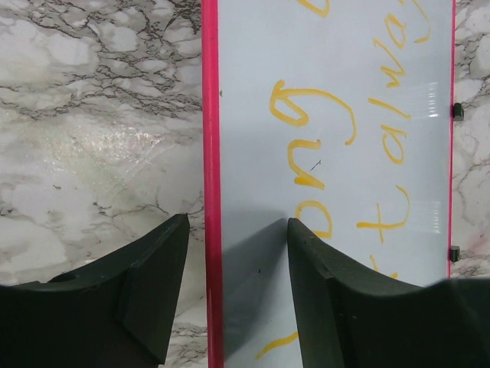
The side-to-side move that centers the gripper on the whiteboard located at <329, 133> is 5.6 cm to the right.
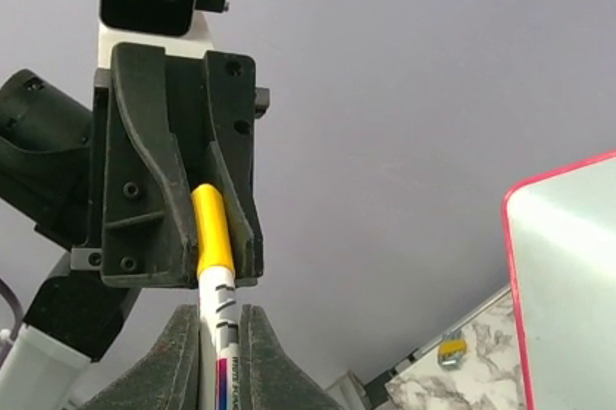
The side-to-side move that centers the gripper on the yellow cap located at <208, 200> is 0.7 cm to the left.
